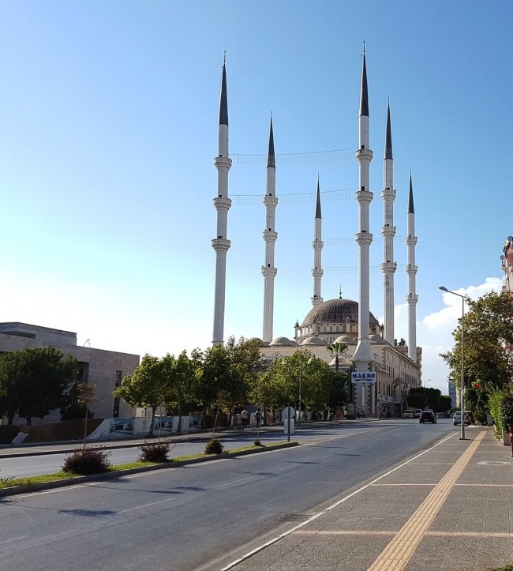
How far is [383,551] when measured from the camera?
8227mm

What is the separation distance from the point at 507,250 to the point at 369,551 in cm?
4810

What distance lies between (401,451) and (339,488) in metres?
12.8

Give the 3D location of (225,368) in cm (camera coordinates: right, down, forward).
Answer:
(-245, 651, 4953)

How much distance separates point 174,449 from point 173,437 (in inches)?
492

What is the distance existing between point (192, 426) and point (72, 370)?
10.6 metres

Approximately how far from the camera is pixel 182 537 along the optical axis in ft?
30.8

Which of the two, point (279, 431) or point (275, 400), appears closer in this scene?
point (279, 431)

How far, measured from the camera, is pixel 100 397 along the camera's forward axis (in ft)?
197

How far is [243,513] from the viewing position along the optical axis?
11562 millimetres

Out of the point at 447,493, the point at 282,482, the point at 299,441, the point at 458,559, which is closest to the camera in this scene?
the point at 458,559

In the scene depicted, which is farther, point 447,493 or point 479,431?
point 479,431

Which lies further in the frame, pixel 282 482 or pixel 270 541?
pixel 282 482

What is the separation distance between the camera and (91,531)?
977cm

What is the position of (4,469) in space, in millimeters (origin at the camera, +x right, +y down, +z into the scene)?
(-8114, 5917, 20297)

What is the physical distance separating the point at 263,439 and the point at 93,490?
21.8m

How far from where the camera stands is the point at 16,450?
29.8m

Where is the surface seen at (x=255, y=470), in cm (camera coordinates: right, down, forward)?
(-4, 565, 1931)

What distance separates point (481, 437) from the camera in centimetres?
3694

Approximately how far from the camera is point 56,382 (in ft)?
157

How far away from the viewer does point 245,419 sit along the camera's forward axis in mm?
54906

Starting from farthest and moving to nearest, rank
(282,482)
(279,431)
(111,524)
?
(279,431), (282,482), (111,524)

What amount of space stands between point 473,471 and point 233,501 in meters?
8.39
